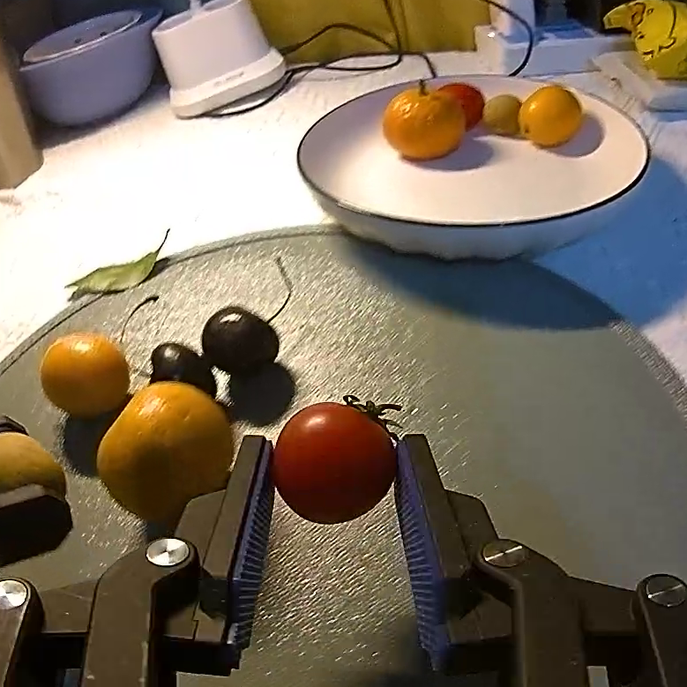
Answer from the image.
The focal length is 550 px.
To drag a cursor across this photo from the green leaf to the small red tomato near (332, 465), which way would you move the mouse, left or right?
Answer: right
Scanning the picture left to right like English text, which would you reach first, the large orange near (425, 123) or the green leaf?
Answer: the green leaf
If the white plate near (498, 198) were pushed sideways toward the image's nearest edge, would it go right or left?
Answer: right
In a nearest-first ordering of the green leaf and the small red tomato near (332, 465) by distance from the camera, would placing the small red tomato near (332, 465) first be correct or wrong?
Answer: correct
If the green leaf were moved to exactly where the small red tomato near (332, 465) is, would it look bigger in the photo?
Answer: yes
